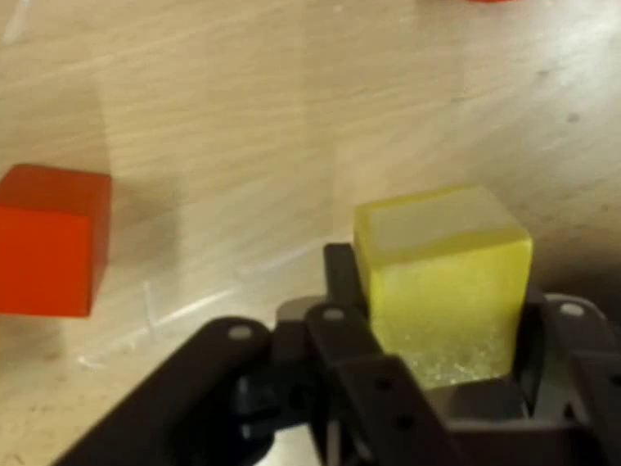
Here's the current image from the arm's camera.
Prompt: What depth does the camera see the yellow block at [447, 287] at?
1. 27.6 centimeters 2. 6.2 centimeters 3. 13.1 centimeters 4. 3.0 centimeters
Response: 3. 13.1 centimeters

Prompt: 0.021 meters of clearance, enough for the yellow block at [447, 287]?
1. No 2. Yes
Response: 1. No

